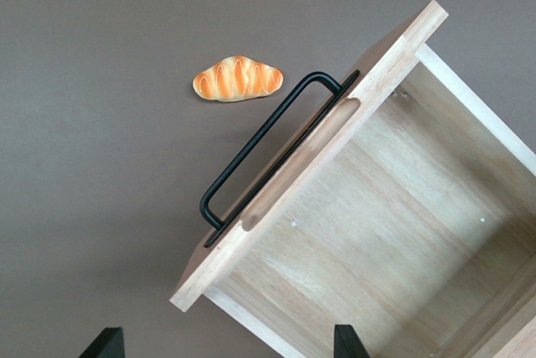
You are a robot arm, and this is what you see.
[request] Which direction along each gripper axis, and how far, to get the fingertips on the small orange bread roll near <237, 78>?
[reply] left 8 millimeters, then up 165 millimeters, then forward 375 millimeters
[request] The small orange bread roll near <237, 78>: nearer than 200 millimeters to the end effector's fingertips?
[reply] no
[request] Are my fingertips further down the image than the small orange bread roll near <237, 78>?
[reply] yes
